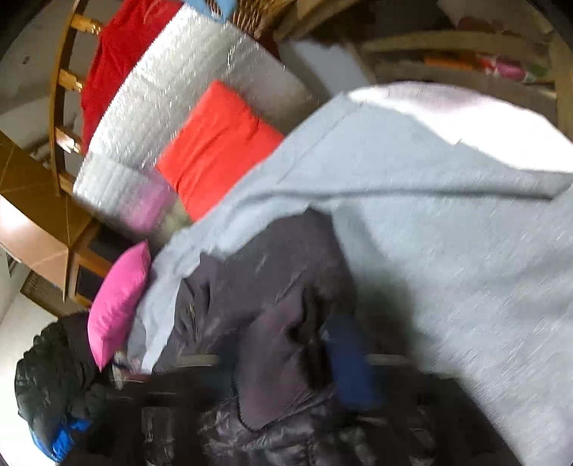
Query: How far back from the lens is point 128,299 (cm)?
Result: Approx. 51.9 centimeters
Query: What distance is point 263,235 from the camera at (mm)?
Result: Approx. 298 millimeters
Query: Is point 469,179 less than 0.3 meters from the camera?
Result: Yes
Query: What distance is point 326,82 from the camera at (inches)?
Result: Approx. 29.4 inches
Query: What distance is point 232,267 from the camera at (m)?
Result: Approx. 0.331 meters
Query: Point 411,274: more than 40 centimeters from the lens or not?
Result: No
